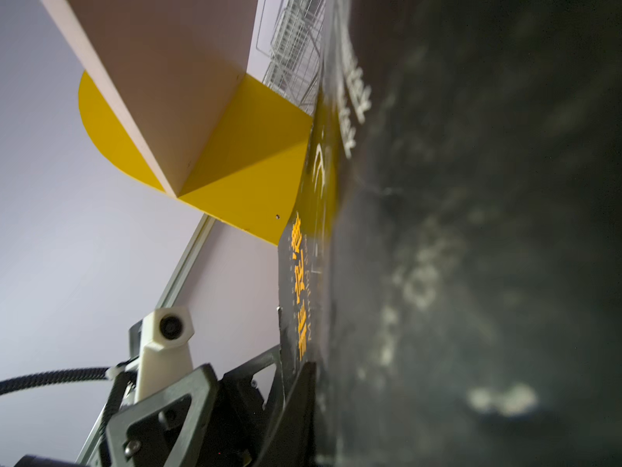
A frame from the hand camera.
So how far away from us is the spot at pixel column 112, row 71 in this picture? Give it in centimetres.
12.4 cm.
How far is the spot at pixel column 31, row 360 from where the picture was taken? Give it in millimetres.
567 mm.
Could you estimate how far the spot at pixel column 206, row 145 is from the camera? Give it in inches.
14.0 in.
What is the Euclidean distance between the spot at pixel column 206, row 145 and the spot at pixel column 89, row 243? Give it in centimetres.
43.8 cm.
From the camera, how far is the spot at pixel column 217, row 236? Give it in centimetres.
67.3 cm.
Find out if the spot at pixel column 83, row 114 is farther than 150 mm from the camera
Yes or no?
Yes.
